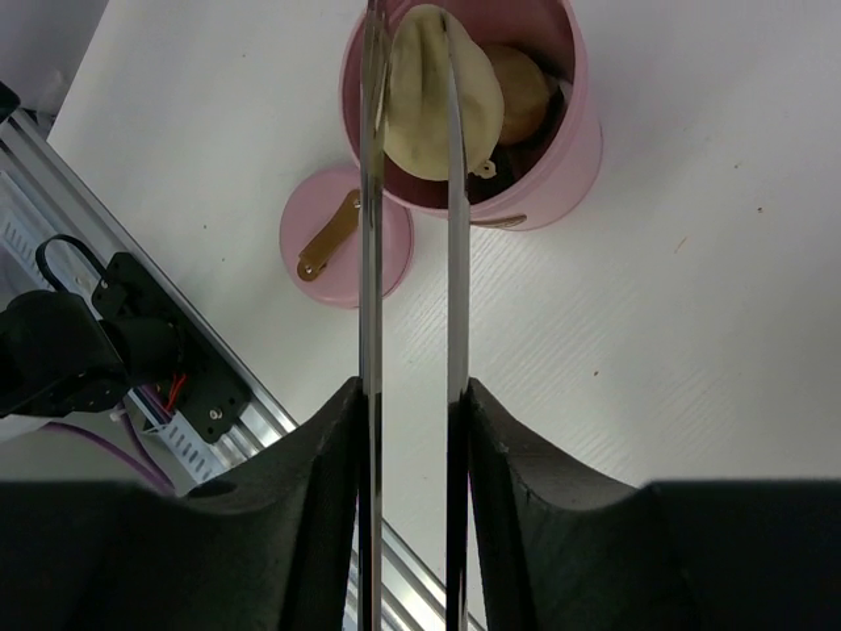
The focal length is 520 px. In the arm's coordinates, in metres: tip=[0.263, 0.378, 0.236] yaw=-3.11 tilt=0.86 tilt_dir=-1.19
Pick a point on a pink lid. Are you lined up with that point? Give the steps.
Pink lid: at (319, 209)
Spot straight below the gripper: (536, 325)
Error right in the picture: about -0.156 m
Error up in the picture: about 0.085 m
Picture right, in the arm's axes = (cos(yaw), sin(yaw)) = (cos(-3.11), sin(-3.11)) = (-1.000, -0.032)
Picture up, in the arm's axes = (-sin(yaw), cos(yaw)) = (0.032, -1.000)
Move = error right * picture right + error up * picture up = -0.156 * (-1.000, -0.032) + 0.085 * (0.032, -1.000) = (0.159, -0.080) m
Target = tip + move = (0.263, 0.378) + (0.159, -0.080) = (0.422, 0.298) m
Length of the move = sqrt(0.159^2 + (-0.080)^2) = 0.178 m
Lined up (within 0.02 m)? 0.178 >= 0.02, so no
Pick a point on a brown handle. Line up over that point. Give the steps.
Brown handle: at (343, 224)
Spot straight below the gripper: (536, 325)
Error right in the picture: about -0.133 m
Error up in the picture: about 0.072 m
Picture right, in the arm's axes = (cos(yaw), sin(yaw)) = (cos(-3.11), sin(-3.11)) = (-1.000, -0.032)
Picture up, in the arm's axes = (-sin(yaw), cos(yaw)) = (0.032, -1.000)
Move = error right * picture right + error up * picture up = -0.133 * (-1.000, -0.032) + 0.072 * (0.032, -1.000) = (0.135, -0.068) m
Target = tip + move = (0.263, 0.378) + (0.135, -0.068) = (0.398, 0.310) m
Length of the move = sqrt(0.135^2 + (-0.068)^2) = 0.151 m
Lined up already (within 0.02 m)? 0.151 >= 0.02, so no
